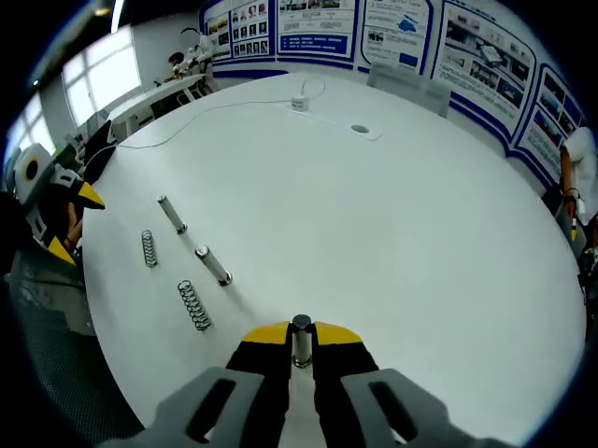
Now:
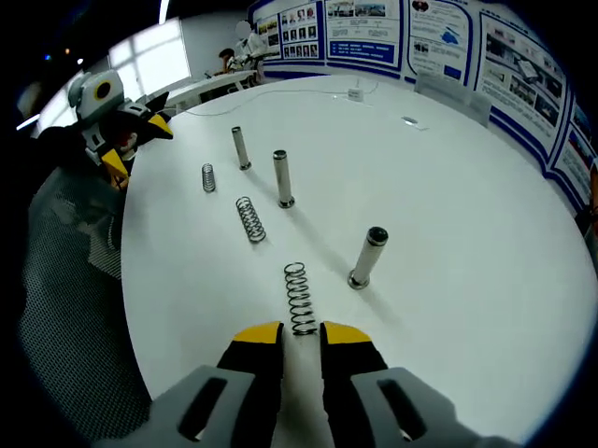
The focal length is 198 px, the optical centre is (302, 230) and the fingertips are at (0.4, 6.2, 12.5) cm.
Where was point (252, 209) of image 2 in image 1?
[193, 291]
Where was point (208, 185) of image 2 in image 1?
[150, 257]
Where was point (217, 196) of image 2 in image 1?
[160, 270]
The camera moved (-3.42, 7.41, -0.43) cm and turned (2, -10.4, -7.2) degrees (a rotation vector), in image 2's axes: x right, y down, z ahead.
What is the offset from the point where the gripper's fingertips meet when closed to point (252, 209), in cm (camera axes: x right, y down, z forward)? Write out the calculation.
In image 1: (193, 291)
Lens distortion: too large to triangulate
Estimated depth: about 18.8 cm
Right of the camera = (x - centre x) * depth / focal length = (252 - 302) * 18.8 / 198 = -4.7 cm
Down from the camera = (y - centre y) * depth / focal length = (209 - 230) * 18.8 / 198 = -2.0 cm
From the fingertips = (right, down, depth) - fingertips = (-4.7, -2.0, 18.8) - (0.4, 6.2, 12.5) = (-5.1, -8.2, 6.3) cm
If I closed now, would that point be between the fingertips? no
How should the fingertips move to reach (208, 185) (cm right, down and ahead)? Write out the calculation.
In image 1: (150, 257)
Lens distortion: too large to triangulate
Estimated depth: about 21.8 cm
Right of the camera: about -11.4 cm
Down from the camera: about -5.5 cm
From the fingertips = (right, down, depth) - fingertips = (-11.4, -5.5, 21.8) - (0.4, 6.2, 12.5) = (-11.8, -11.7, 9.3) cm
If I closed now, would that point be between the fingertips? no
